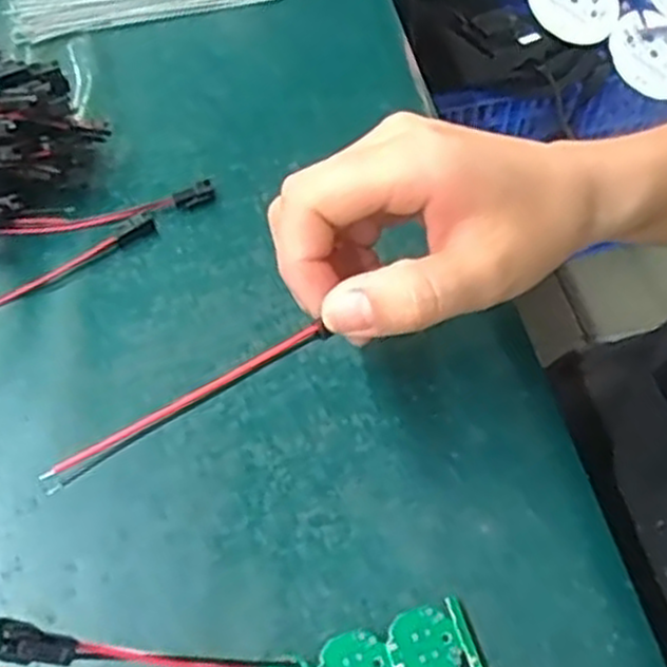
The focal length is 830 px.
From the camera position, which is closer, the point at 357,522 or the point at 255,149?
the point at 357,522

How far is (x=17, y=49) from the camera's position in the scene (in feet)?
1.403

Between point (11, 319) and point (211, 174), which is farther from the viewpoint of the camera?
point (211, 174)

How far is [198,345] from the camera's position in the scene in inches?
13.18

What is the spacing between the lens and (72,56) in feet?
1.401

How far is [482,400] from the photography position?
1.053 feet

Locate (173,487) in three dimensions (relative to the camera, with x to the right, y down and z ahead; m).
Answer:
(-0.056, 0.053, 0.303)

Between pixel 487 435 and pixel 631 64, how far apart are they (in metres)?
0.798

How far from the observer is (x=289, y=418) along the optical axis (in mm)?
318

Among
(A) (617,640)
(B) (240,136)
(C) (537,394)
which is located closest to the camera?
(A) (617,640)

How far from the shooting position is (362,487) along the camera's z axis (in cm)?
30.4

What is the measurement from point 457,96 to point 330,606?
0.734 m

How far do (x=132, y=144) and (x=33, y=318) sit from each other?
0.101 metres

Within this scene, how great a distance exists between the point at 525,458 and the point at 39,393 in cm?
18.2

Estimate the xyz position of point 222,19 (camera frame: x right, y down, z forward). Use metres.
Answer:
(-0.062, -0.174, 0.447)

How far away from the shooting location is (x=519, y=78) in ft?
2.977

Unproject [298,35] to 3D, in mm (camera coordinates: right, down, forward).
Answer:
(-20, -165, 445)

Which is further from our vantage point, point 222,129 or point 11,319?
point 222,129

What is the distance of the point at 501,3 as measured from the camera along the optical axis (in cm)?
94.4

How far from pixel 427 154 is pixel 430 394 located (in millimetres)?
109

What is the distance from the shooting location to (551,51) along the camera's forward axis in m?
0.915

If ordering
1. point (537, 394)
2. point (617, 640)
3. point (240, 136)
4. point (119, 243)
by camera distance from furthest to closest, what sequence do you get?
1. point (240, 136)
2. point (119, 243)
3. point (537, 394)
4. point (617, 640)
